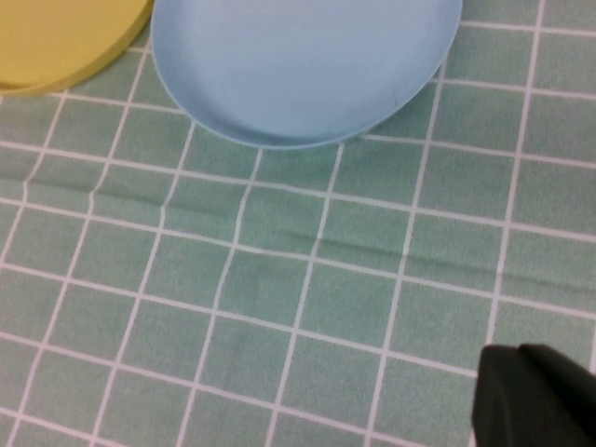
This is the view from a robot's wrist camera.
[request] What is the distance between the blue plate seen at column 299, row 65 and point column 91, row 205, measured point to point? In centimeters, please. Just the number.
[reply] 16.0
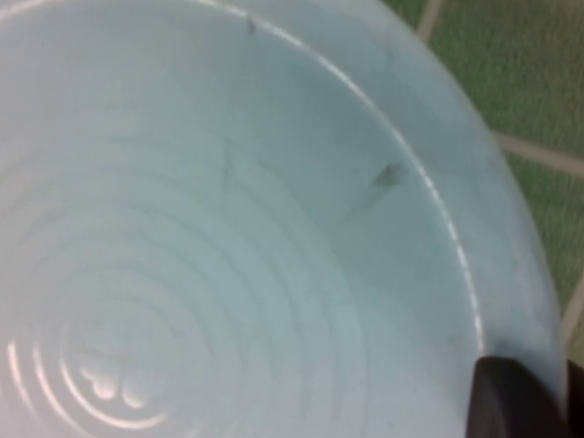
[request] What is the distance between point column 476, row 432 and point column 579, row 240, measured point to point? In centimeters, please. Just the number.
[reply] 5.5
